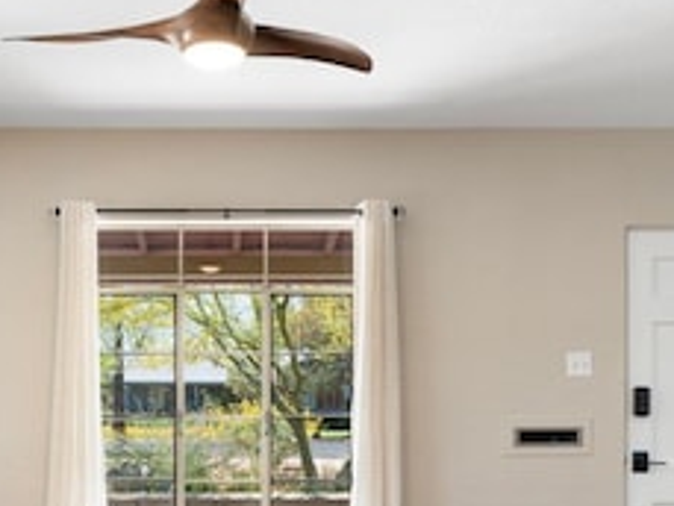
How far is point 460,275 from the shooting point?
14.2ft

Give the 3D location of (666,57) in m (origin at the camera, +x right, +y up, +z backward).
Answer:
(1.25, 0.72, -3.66)

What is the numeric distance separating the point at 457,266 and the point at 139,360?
1.67 meters

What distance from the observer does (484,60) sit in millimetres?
3613

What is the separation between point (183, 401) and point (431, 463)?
1.28 m

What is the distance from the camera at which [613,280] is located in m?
4.43

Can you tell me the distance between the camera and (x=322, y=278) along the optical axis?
4291 millimetres

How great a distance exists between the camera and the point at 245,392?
416 cm

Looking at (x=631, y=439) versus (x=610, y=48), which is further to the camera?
(x=631, y=439)

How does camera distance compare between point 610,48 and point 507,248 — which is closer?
point 610,48

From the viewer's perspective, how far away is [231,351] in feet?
13.7

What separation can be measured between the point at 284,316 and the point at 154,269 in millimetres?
704

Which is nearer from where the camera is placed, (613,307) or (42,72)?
(42,72)

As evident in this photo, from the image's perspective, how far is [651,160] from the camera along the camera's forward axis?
4561mm

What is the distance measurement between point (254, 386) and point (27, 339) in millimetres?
1167

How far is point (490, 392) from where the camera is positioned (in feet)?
13.9

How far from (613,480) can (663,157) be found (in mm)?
1637

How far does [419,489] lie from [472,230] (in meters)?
1.33

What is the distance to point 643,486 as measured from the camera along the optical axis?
4.27 m

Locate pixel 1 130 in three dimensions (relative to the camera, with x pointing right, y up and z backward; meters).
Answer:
(-1.69, 0.60, -4.11)

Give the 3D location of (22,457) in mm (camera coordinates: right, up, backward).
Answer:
(-1569, -1010, -3847)
